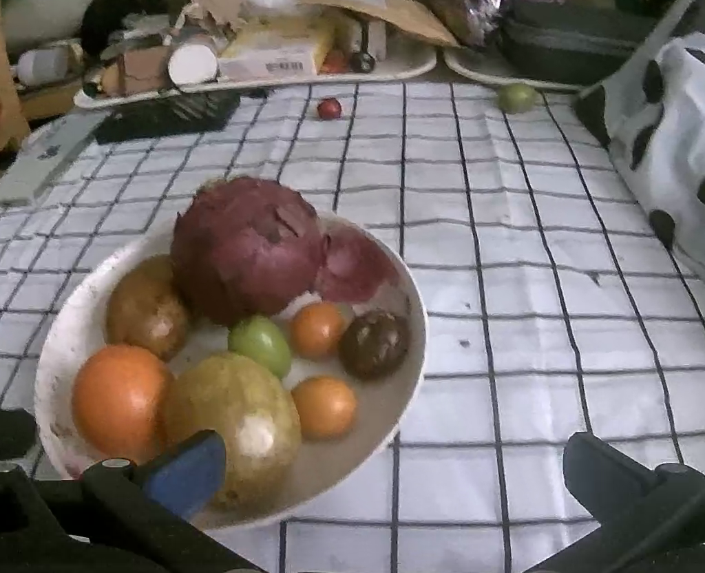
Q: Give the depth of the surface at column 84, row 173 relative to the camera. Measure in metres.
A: Roughly 0.435 metres from the viewpoint.
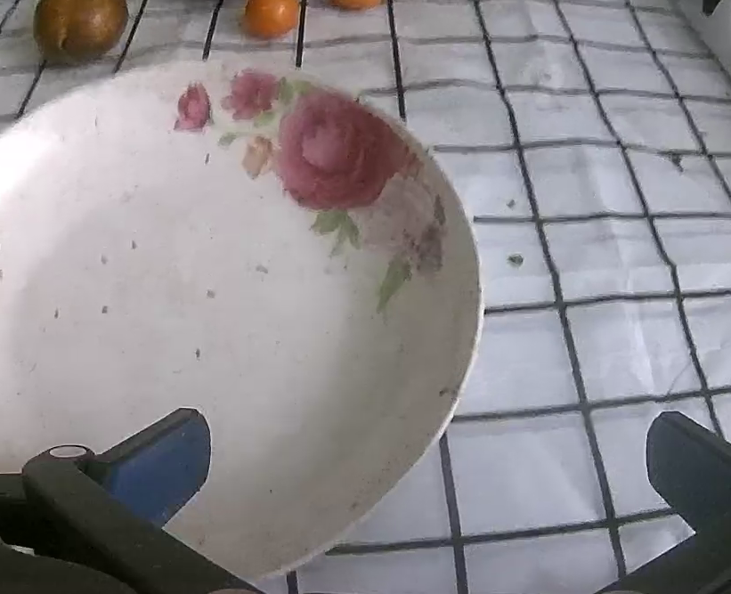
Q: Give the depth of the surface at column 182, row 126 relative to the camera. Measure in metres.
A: Roughly 0.259 metres from the viewpoint.
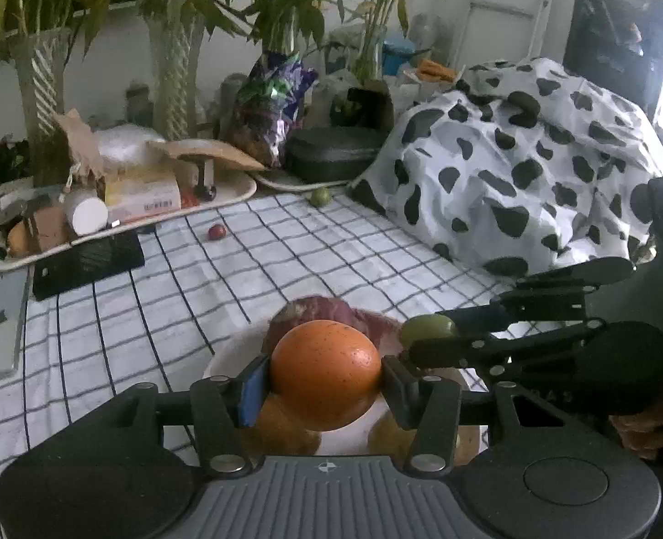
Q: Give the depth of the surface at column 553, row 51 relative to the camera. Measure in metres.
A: Roughly 0.850 metres from the viewpoint.
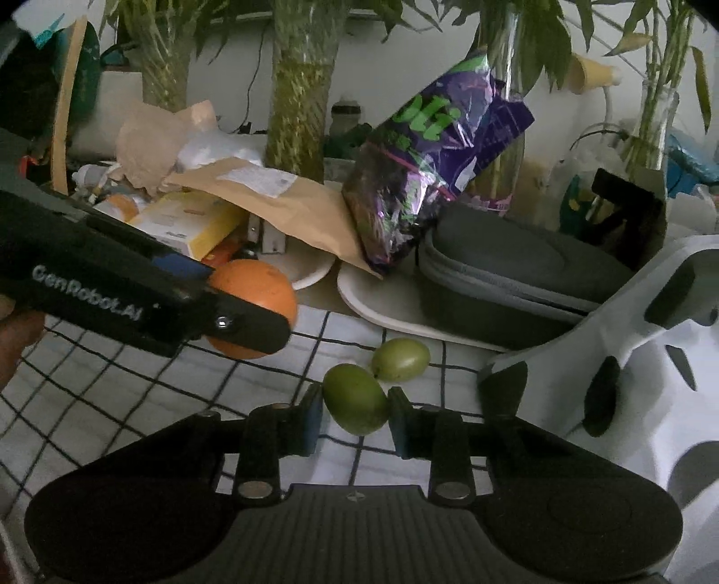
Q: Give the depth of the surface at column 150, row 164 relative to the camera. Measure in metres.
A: Roughly 0.313 metres from the viewpoint.
